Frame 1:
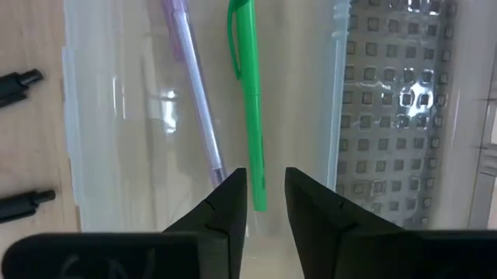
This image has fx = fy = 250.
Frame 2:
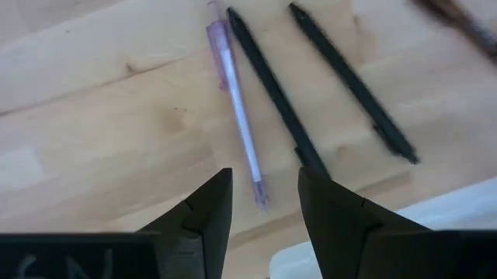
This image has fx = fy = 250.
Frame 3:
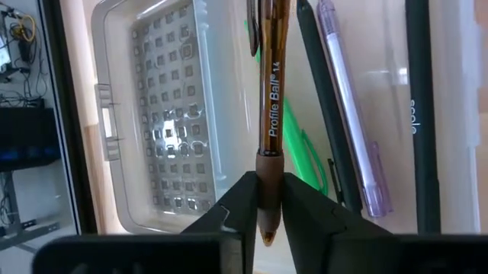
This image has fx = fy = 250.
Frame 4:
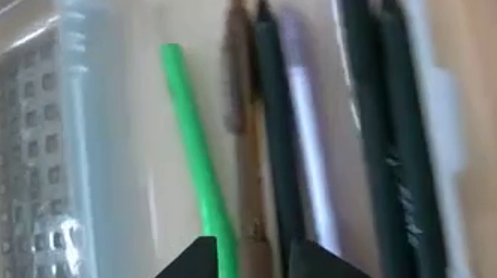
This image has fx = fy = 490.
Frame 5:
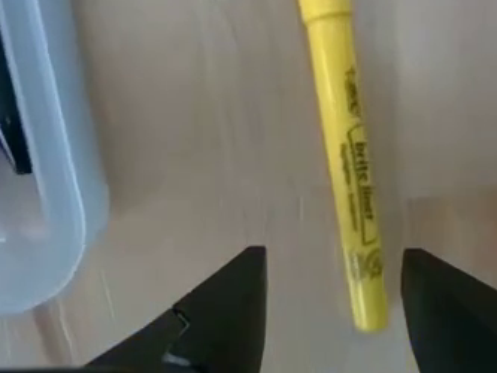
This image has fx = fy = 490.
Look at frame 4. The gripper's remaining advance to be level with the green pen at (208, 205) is 2.8 in.
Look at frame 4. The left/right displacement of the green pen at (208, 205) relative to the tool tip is 0.4 in left.
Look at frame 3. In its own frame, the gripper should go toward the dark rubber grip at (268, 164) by 0.1 in left and 0.6 in up.
